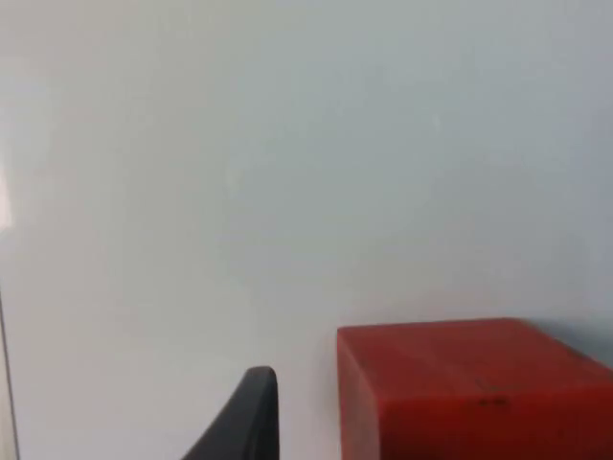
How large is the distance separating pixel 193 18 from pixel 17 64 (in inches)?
1.99

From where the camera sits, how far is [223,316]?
0.17 m

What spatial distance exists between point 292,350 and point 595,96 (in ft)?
0.40

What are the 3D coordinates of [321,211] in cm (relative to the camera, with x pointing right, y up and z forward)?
(0.3, 0.9, 17.7)

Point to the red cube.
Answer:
(474,388)

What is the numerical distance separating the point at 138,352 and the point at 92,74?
0.265 ft

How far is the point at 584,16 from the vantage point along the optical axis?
18.1 cm

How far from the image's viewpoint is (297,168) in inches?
6.90

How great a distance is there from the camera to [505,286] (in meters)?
0.18

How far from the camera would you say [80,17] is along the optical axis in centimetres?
16.6

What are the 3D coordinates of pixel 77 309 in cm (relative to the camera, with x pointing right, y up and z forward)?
(-6.7, -2.0, 17.1)

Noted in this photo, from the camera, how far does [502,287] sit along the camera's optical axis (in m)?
0.18

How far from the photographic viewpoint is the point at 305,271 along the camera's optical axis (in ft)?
0.58

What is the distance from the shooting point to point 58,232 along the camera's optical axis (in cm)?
16.9

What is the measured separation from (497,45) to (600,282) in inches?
3.16
